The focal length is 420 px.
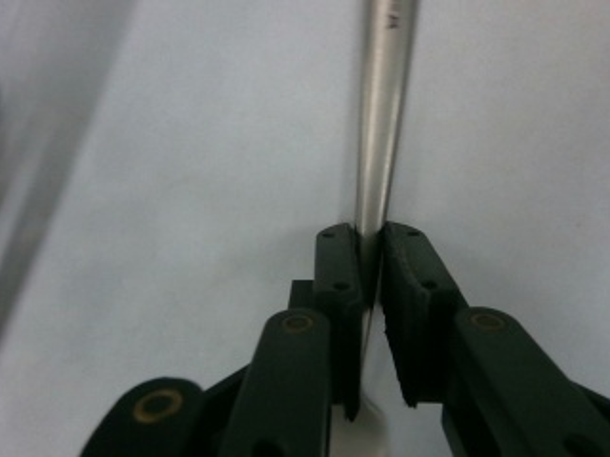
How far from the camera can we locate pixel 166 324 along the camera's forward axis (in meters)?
0.113

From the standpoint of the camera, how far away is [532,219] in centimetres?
10.3

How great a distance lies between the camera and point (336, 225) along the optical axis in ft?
0.333

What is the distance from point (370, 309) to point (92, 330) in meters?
0.075

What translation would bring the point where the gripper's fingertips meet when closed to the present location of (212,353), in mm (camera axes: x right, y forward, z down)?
(-42, 0, 26)

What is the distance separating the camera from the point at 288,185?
0.348 feet

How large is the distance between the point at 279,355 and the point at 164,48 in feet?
0.270

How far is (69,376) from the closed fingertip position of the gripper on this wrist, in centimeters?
8.7

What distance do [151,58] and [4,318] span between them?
0.259 ft

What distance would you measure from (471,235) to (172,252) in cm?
7.8

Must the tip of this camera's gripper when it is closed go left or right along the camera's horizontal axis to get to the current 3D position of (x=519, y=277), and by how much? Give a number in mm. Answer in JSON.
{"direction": "right", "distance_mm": 39}

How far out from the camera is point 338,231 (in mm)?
95

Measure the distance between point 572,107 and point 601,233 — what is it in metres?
0.033

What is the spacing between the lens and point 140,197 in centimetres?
10.9

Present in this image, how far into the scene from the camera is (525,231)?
103 millimetres

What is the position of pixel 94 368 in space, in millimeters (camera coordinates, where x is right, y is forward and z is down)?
(-57, 115, 38)

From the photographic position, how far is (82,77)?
10.6 cm

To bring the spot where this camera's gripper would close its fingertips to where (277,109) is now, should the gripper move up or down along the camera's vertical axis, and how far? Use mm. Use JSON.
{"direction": "up", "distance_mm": 37}

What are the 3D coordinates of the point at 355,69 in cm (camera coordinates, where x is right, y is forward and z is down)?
(1.2, 10.0, -3.9)

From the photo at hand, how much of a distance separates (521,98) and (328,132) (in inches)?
1.92

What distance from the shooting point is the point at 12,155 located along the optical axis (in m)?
0.109

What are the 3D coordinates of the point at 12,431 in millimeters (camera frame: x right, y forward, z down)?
(-80, 119, 56)
